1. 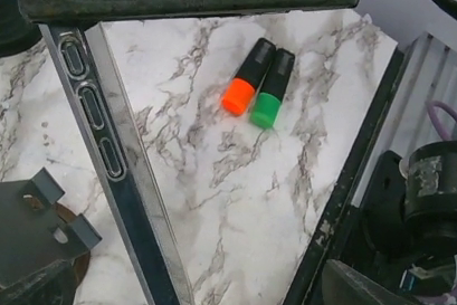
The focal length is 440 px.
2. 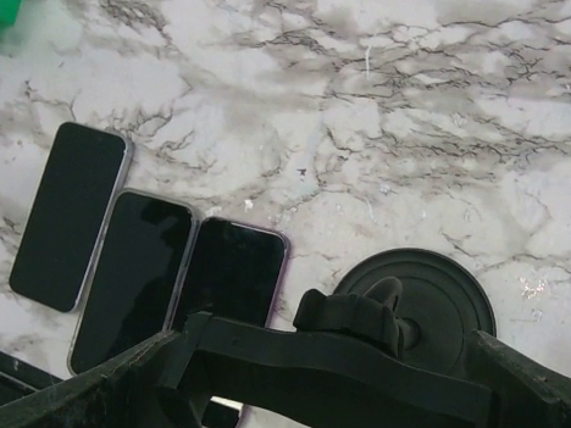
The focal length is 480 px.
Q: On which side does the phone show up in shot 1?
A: left
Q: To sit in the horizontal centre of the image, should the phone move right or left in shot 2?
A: right
